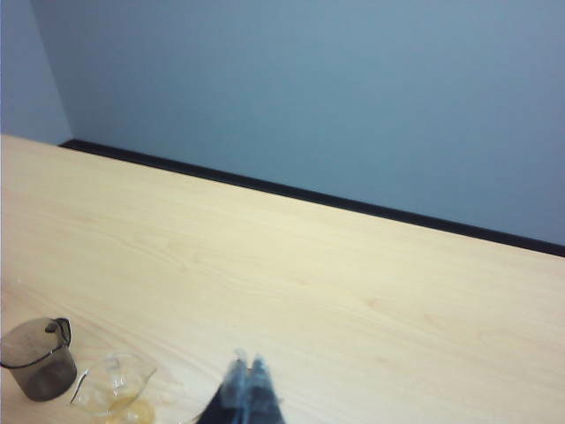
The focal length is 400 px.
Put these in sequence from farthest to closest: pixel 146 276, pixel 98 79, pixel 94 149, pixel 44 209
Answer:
pixel 94 149 → pixel 98 79 → pixel 44 209 → pixel 146 276

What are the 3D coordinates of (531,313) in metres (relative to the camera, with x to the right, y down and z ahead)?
(0.297, 0.125, 0.492)

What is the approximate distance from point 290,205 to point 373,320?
0.895ft

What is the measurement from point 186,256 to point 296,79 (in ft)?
3.755

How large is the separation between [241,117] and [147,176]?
104.1 centimetres

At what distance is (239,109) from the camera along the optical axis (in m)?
1.732

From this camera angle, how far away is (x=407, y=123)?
59.73 inches

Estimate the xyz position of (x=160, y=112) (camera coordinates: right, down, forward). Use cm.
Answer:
(-61.2, -47.1, 193.4)

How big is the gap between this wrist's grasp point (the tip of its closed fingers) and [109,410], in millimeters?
368

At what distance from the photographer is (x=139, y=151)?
2181 mm

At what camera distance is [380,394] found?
0.404 metres

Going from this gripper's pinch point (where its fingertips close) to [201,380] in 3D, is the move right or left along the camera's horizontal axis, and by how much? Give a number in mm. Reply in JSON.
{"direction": "left", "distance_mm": 80}

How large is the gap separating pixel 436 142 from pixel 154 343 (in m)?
1.349

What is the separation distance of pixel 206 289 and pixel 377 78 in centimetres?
116.9

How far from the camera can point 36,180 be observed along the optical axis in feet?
2.505

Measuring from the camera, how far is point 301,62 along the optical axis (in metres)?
1.506

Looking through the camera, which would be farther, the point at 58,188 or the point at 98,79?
the point at 98,79

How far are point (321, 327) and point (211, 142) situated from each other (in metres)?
1.571

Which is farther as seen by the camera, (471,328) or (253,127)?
(253,127)

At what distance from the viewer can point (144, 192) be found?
0.731 meters

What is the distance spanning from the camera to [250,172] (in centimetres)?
194.1

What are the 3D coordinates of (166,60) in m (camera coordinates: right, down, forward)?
(-0.518, -0.642, 1.725)

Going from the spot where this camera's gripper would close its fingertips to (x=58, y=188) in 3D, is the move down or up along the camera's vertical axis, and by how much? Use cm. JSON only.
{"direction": "up", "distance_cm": 7.8}

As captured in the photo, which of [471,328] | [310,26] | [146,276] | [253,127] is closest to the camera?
[471,328]

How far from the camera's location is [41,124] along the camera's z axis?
86.53 inches

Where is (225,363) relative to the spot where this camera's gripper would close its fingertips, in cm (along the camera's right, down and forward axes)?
(-5.8, 12.7, 33.7)

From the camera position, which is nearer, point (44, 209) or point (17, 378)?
point (17, 378)
